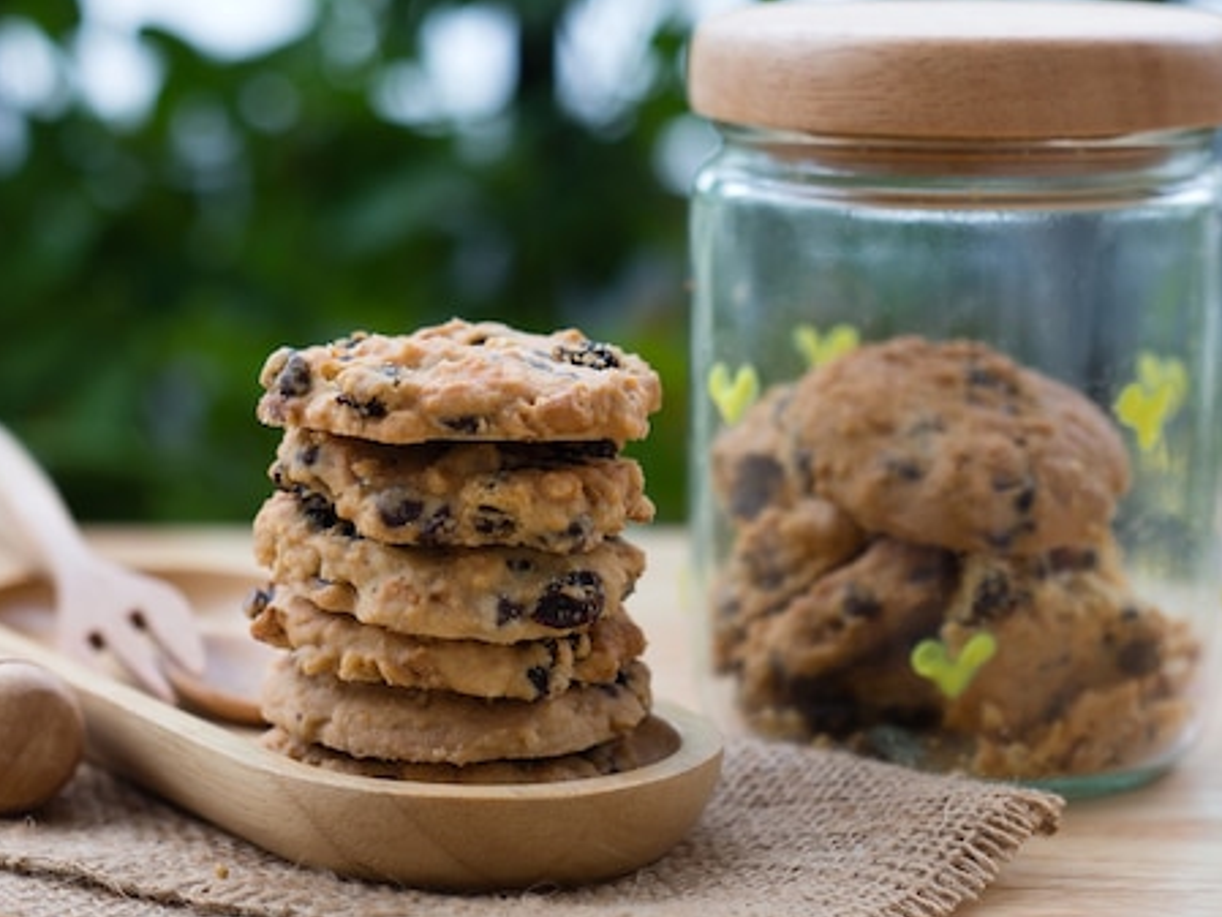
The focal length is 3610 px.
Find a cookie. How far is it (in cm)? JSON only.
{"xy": [491, 774], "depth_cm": 59.6}
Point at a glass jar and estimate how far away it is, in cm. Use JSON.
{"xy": [967, 379], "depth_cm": 65.6}
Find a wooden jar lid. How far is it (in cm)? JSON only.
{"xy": [967, 69], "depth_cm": 62.9}
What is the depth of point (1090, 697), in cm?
65.6
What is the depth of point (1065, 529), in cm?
64.6
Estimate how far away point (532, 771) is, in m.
0.599
